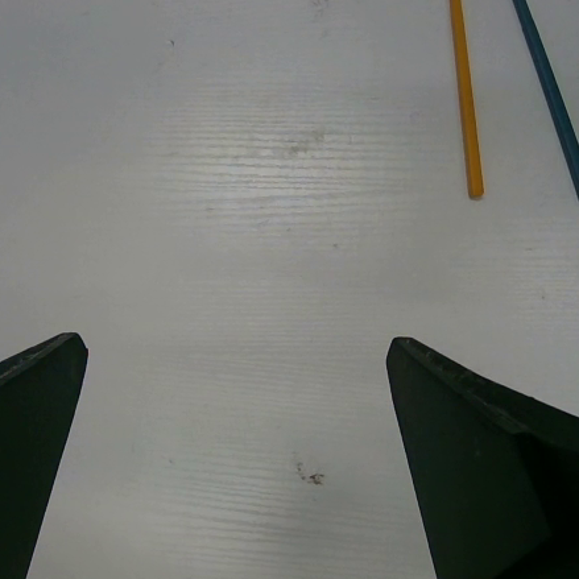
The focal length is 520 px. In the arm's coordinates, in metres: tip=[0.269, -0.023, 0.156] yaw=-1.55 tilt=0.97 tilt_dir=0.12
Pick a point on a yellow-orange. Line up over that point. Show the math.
Yellow-orange: at (463, 83)
Going straight down, the gripper lands at: (281, 337)
Gap right in the image ≈ 0.100 m
Gap up in the image ≈ 0.138 m
Image right, in the arm's axes = (cos(yaw), sin(yaw)) = (cos(-1.55), sin(-1.55)) = (0.021, -1.000)
Image up, in the arm's axes = (-sin(yaw), cos(yaw)) = (1.000, 0.021)
Move = gap right * image right + gap up * image up = 0.100 * (0.021, -1.000) + 0.138 * (1.000, 0.021) = (0.140, -0.097) m
New position = tip + move = (0.269, -0.023) + (0.140, -0.097) = (0.409, -0.120) m
Length of the move = sqrt(0.140^2 + (-0.097)^2) = 0.170 m
Lined up before the move (within 0.02 m)? 0.170 >= 0.02, so no
